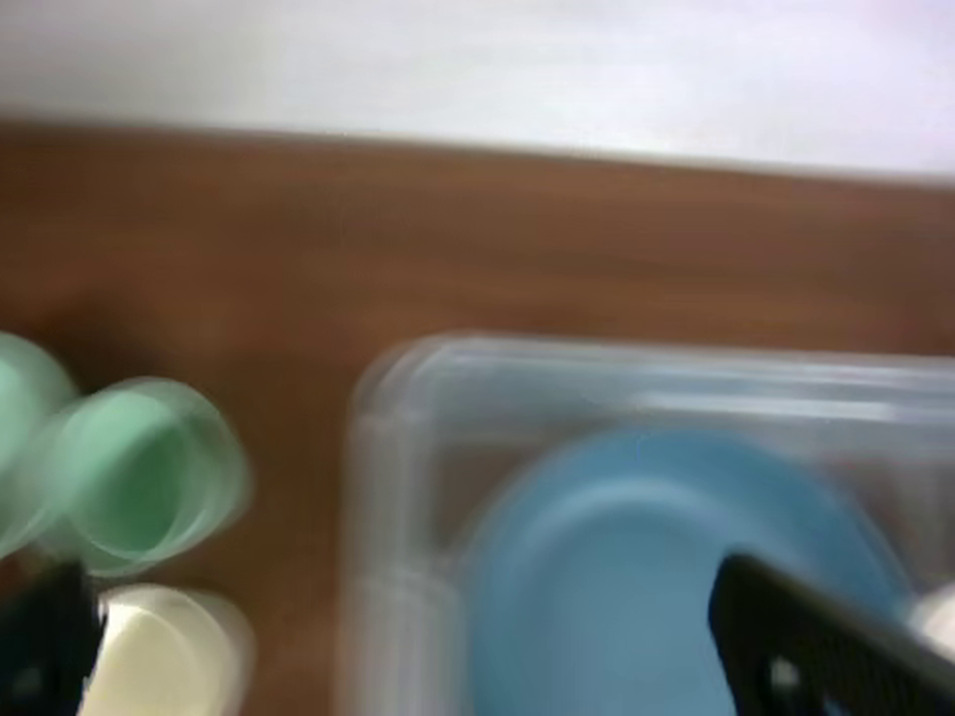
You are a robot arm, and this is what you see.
How far should you strafe to line up with the container at pixel [912, 428]? A rough figure will do.
Right 0.29 m
What forward distance along the tool axis separates the fingertips from the container at pixel [912, 428]? A rough figure will do.
0.25 m
